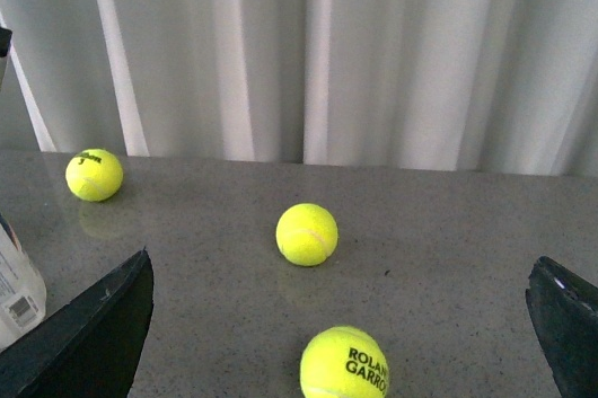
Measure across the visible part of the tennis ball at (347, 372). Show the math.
Real span: about 6.4 cm
Endpoints: (305, 394), (383, 355)
Span in the image = sqrt((383 - 305)^2 + (394 - 355)^2) = 87 px
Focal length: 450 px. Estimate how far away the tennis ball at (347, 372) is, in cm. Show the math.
Depth = focal length * real span / span in the image = 450 * 6.4 / 87 = 33.1 cm
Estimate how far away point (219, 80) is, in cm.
65.2
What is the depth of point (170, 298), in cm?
45.8
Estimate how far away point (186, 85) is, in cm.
67.6
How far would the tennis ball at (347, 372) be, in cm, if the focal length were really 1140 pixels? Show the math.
Depth = focal length * real span / span in the image = 1140 * 6.4 / 87 = 83.9 cm
